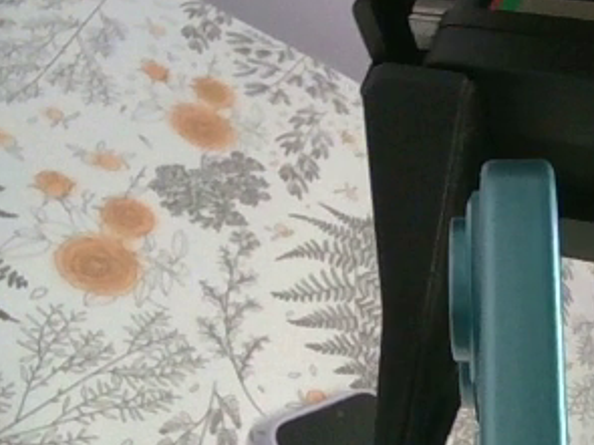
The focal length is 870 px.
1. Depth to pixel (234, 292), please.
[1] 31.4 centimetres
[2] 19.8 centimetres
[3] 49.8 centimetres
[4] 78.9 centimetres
[3] 49.8 centimetres
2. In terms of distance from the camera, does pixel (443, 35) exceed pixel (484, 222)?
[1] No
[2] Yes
[2] Yes
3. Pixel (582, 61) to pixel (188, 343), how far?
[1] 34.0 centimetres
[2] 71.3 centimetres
[1] 34.0 centimetres
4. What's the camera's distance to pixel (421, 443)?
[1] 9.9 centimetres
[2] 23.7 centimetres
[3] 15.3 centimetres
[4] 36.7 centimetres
[3] 15.3 centimetres
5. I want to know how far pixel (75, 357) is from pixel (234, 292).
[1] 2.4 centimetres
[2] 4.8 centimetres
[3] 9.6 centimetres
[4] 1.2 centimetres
[3] 9.6 centimetres
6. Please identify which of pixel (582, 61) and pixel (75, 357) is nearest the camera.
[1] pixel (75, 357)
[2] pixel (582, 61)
[2] pixel (582, 61)
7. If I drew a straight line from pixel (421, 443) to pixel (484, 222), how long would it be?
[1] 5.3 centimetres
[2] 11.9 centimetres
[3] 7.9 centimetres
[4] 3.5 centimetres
[3] 7.9 centimetres
